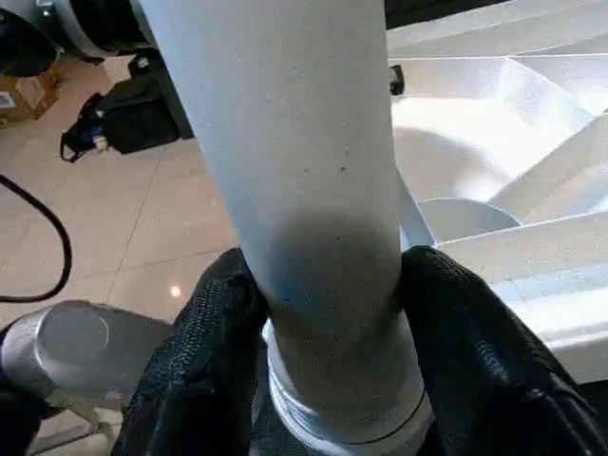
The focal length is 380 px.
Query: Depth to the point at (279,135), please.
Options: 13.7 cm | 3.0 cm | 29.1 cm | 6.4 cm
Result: 6.4 cm
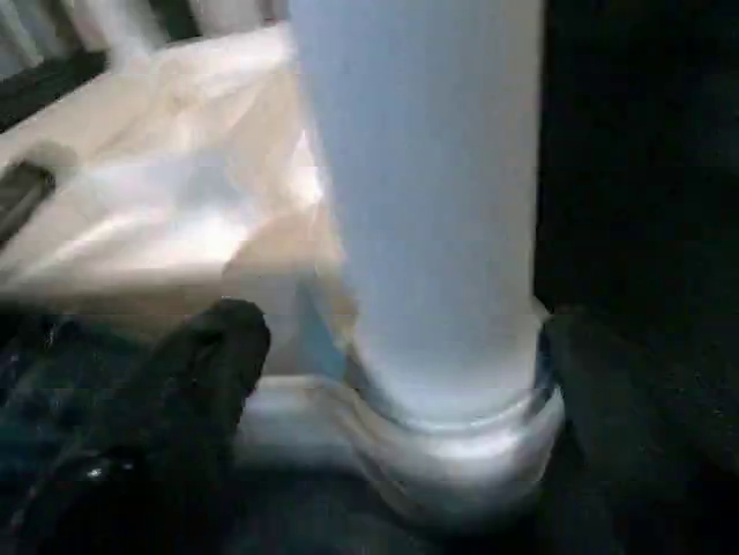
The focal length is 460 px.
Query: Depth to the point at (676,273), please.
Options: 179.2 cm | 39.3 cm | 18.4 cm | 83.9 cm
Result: 18.4 cm
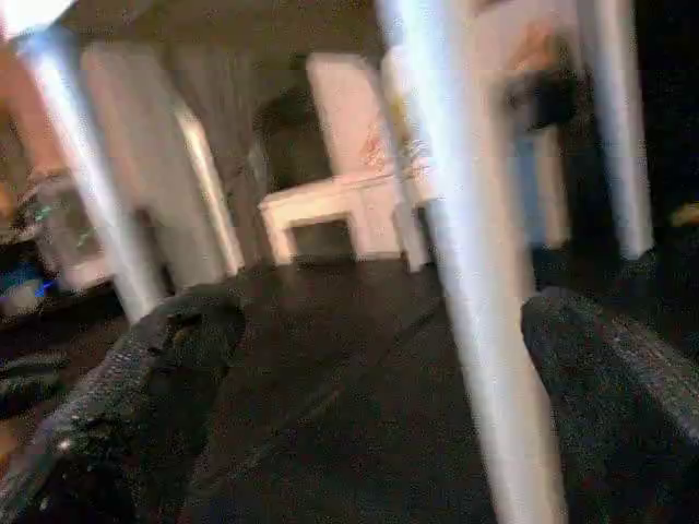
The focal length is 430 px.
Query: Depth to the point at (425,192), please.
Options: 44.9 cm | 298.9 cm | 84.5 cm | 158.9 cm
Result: 84.5 cm
